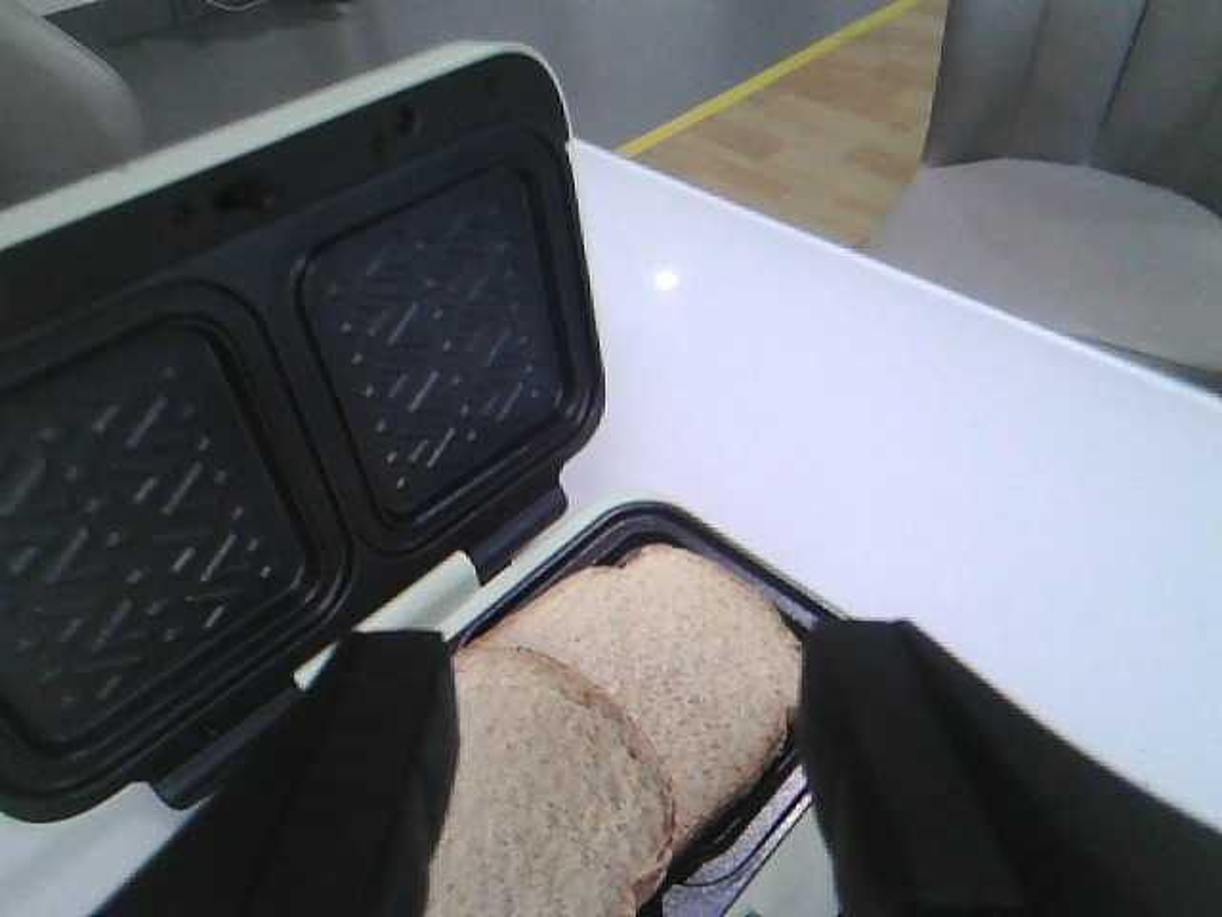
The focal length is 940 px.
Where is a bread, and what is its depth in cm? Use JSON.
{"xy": [669, 631], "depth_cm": 34.7}
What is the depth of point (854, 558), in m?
0.458
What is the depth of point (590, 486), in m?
0.499
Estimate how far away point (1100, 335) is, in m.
1.073
